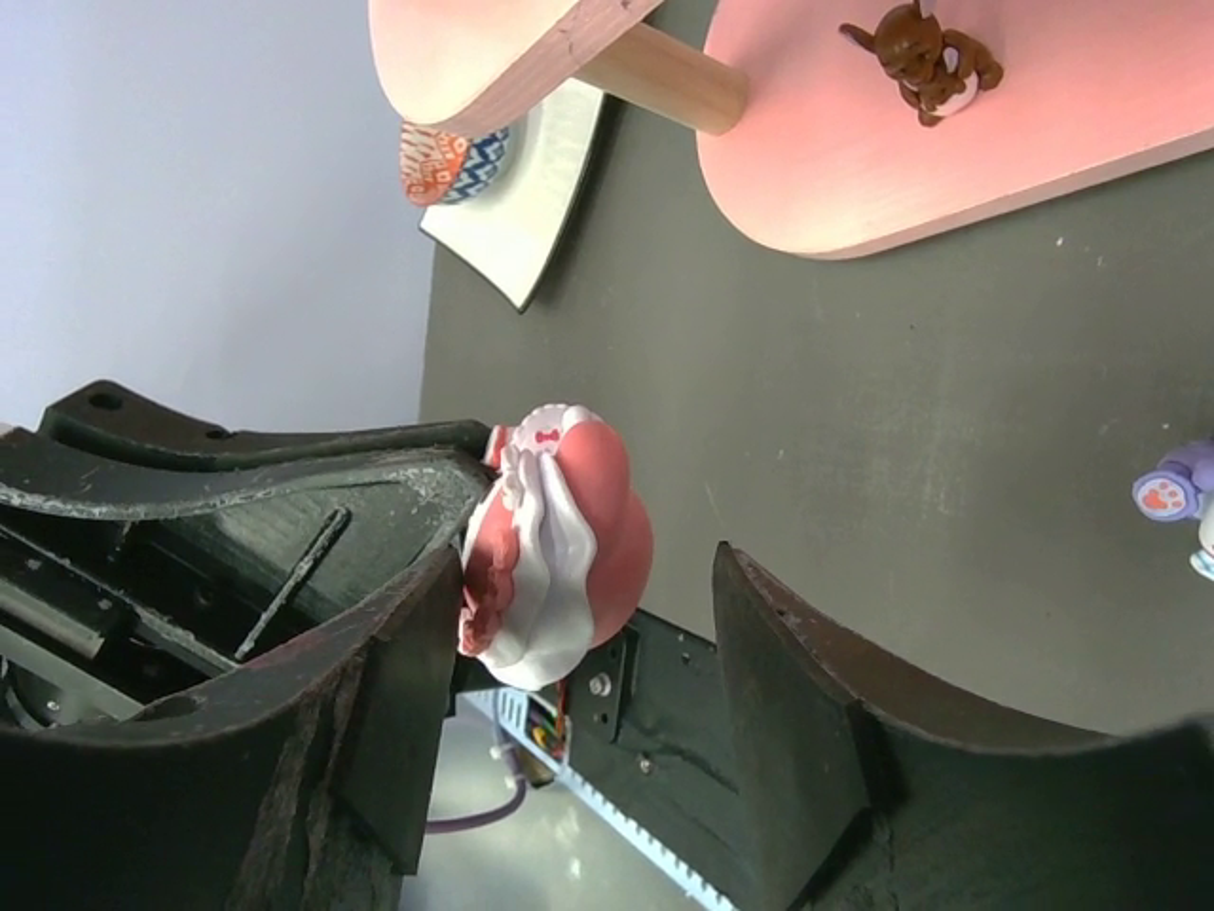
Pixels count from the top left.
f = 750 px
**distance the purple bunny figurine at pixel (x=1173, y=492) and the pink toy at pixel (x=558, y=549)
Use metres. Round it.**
0.17 m

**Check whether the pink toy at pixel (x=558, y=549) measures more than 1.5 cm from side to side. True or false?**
true

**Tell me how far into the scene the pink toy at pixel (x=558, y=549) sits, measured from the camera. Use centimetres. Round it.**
13 cm

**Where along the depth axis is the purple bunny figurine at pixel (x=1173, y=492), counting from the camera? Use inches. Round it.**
8 in

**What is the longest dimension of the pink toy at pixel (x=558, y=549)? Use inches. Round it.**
2 in

